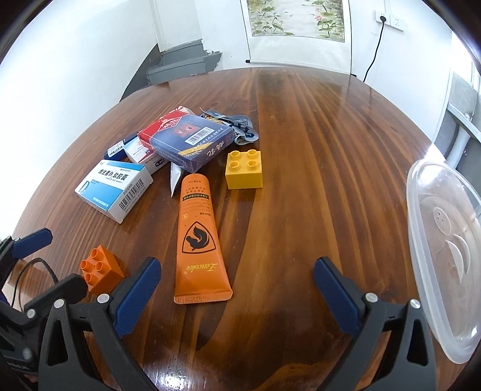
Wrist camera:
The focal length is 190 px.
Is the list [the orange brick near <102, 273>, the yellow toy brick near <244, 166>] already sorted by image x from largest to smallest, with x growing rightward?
no

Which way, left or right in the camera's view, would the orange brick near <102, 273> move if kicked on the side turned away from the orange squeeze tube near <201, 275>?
right

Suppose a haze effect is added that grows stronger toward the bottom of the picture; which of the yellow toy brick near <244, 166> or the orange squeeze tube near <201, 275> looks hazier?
the orange squeeze tube

